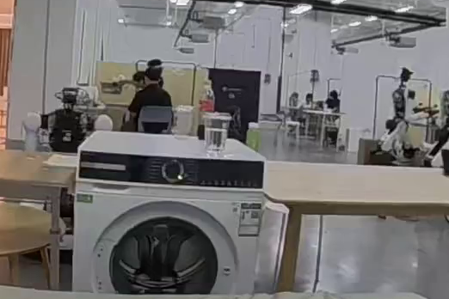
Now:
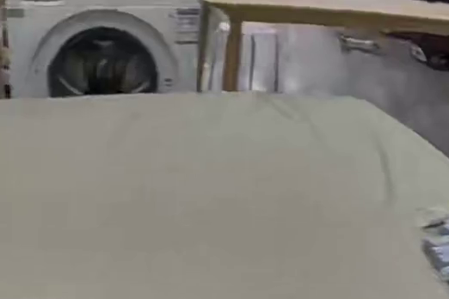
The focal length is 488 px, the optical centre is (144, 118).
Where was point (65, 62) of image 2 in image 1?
[124, 245]
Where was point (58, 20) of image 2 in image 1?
[125, 208]
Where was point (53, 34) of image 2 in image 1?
[119, 222]
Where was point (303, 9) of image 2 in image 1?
[362, 204]
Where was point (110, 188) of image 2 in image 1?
out of view
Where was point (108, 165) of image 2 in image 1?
out of view
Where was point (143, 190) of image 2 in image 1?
out of view
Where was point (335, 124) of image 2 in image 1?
out of view
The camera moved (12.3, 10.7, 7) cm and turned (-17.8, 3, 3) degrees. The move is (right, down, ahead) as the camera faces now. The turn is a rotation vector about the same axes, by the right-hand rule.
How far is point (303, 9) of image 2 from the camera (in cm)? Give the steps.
In image 1: (362, 204)
Lens distortion: too large to triangulate
Depth by eye: about 139.2 cm
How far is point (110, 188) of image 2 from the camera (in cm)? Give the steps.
In image 1: out of view, so can't triangulate
Depth by eye: about 69.2 cm
